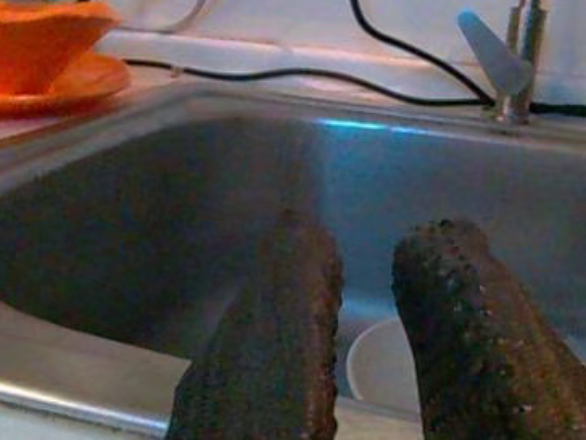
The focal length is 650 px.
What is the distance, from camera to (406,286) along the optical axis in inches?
3.84

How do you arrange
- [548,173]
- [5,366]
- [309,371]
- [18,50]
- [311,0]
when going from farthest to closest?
[311,0] → [548,173] → [18,50] → [5,366] → [309,371]

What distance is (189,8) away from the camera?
58.2 cm

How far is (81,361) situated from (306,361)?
0.111 m

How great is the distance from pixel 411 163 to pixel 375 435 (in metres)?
0.352

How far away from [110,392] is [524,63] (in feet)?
1.291

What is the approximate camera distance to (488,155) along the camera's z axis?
460 mm

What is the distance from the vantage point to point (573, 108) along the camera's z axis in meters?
0.510

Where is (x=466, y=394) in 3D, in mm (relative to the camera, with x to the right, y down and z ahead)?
(20, 20, 73)

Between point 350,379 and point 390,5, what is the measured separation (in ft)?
1.050

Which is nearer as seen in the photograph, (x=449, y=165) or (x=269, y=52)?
(x=449, y=165)

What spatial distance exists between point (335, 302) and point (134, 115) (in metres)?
0.379

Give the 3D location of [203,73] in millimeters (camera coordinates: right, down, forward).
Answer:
(-79, -131, 572)

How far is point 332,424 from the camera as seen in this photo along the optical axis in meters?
0.065

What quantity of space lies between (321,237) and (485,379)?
0.117 feet

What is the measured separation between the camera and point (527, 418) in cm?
6.3

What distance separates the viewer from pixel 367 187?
0.486 metres

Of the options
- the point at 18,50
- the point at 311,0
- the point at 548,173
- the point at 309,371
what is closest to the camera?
the point at 309,371

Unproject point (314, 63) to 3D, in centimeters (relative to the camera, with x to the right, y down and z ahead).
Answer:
(2.0, -13.8, 56.0)

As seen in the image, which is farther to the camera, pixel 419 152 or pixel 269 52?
pixel 269 52

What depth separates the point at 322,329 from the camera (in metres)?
0.074

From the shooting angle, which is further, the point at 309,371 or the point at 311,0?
the point at 311,0

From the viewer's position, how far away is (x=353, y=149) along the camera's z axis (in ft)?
1.582
